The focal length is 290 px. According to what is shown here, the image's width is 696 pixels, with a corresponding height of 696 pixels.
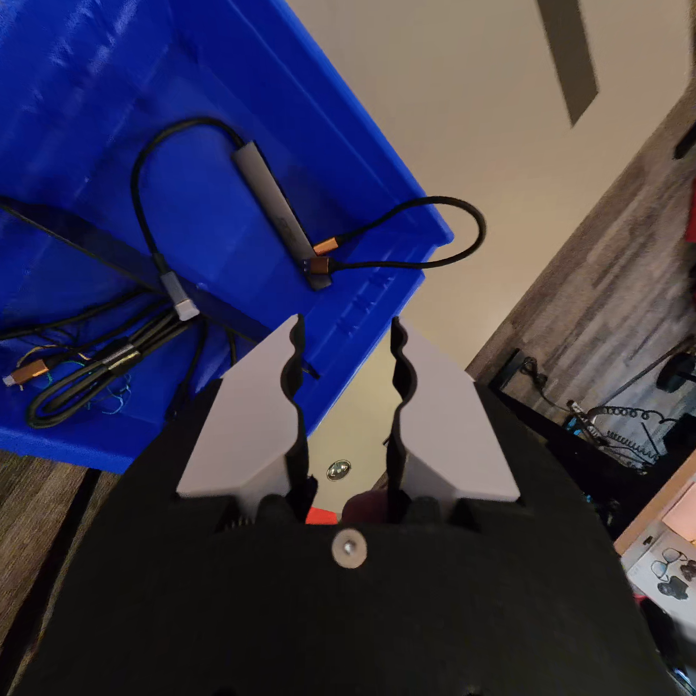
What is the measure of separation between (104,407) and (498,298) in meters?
0.449

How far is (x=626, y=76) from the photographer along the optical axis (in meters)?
0.340

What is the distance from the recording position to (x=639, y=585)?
3.498 ft

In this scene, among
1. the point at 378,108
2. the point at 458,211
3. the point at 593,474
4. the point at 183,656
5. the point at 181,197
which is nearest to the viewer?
the point at 183,656

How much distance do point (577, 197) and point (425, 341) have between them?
0.427 metres

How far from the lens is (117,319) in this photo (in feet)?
0.748

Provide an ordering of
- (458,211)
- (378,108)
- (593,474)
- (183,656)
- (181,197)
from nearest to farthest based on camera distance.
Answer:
(183,656)
(181,197)
(378,108)
(458,211)
(593,474)

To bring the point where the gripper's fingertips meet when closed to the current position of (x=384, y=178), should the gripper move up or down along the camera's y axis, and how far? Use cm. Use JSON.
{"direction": "up", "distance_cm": 9.5}

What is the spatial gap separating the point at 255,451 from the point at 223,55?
8.99 inches

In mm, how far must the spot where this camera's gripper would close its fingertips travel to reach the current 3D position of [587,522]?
117

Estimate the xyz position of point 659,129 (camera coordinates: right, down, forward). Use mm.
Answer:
(1483, -1041, 1391)

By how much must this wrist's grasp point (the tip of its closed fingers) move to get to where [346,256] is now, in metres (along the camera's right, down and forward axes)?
(-0.002, -0.074, 0.130)

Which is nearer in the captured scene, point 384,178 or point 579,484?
point 384,178

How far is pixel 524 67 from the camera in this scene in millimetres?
287

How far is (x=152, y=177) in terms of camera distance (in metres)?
0.205

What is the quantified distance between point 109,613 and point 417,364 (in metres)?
0.089

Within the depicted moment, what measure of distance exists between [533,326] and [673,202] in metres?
1.118

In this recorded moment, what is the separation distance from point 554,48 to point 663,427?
4.483 metres

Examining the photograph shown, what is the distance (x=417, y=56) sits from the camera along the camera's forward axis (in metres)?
0.246

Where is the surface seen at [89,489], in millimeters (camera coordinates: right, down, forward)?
(-571, 312, 644)

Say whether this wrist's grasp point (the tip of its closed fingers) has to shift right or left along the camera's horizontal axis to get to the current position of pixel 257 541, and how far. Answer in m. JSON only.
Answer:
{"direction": "left", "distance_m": 0.016}

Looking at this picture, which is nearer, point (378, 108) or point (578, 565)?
point (578, 565)

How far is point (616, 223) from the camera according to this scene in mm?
1528

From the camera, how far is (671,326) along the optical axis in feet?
7.485

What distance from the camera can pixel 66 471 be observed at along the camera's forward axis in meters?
0.912

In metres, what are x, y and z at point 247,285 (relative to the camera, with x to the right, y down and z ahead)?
(-0.089, -0.055, 0.257)

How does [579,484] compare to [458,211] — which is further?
[579,484]
